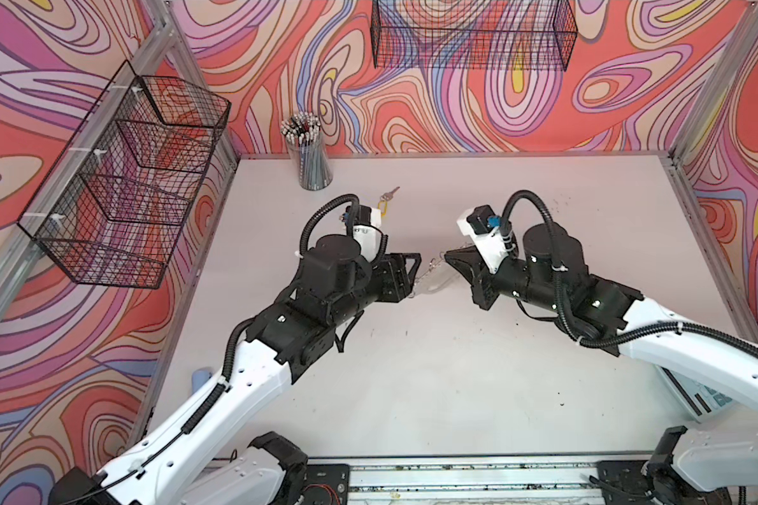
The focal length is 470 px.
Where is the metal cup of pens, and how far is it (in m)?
(303, 132), 1.036 m
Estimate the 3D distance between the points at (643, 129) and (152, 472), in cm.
122.6
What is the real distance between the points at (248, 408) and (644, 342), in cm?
43.7
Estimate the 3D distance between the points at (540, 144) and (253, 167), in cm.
77.7
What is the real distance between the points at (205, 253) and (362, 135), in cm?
47.3
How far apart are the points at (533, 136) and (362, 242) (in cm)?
70.8
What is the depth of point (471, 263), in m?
0.677
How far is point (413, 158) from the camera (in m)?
1.270
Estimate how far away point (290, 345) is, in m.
0.528
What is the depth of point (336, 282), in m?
0.578
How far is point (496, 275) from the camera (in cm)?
66.2
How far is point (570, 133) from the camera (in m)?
1.250
